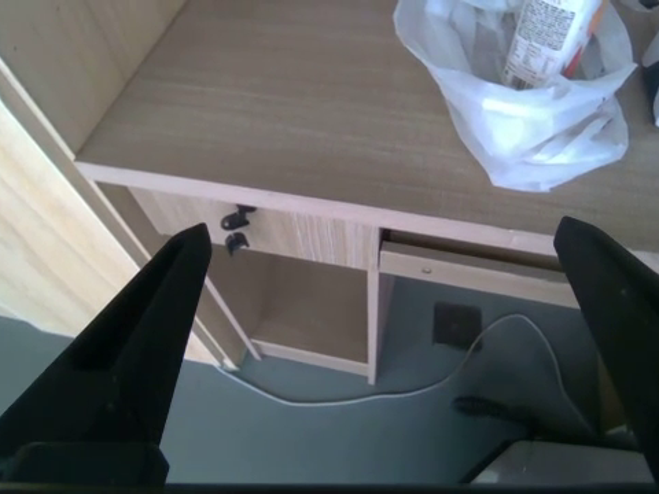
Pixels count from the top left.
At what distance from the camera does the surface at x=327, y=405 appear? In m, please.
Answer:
0.93 m
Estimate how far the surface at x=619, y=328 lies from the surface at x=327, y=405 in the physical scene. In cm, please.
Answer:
89 cm
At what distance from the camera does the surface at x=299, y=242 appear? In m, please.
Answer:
0.49 m
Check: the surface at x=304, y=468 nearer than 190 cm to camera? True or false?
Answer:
True
